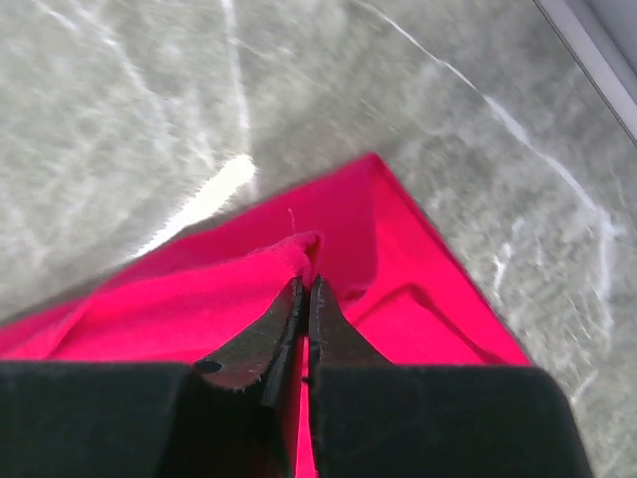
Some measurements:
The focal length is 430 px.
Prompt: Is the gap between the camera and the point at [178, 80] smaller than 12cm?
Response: nope

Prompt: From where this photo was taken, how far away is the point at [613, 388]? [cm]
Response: 24.9cm

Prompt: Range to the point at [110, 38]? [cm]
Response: 21.6cm

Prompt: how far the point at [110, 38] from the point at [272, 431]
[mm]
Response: 225mm

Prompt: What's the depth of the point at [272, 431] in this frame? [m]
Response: 0.061m

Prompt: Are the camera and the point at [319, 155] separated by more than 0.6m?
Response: nope

